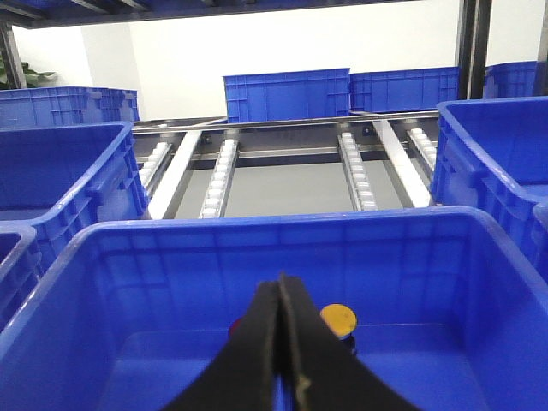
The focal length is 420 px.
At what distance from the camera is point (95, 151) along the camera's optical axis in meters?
0.775

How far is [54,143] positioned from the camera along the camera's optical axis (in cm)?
76.9

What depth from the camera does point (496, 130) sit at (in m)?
0.746

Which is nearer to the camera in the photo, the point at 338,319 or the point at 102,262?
the point at 338,319

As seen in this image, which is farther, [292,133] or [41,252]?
[292,133]

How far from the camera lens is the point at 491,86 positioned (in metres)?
1.913

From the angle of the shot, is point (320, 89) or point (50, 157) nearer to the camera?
point (50, 157)

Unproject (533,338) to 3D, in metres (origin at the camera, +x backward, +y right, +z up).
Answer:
(-0.337, 0.208, -0.113)

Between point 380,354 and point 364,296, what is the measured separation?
66 millimetres

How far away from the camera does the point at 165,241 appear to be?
462 millimetres

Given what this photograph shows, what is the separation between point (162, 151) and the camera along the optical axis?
1058 millimetres

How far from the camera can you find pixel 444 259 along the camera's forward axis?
0.466 m

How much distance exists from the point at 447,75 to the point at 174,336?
5.491ft

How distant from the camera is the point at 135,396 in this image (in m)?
0.462

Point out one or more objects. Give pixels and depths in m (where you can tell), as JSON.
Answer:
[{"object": "yellow button", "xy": [338, 321], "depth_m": 0.431}, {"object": "red button", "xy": [235, 325]}]

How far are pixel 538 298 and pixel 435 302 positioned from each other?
172 millimetres

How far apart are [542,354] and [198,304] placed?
1.136 feet

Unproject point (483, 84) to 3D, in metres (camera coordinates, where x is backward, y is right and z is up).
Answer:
(-1.892, 0.942, 0.495)
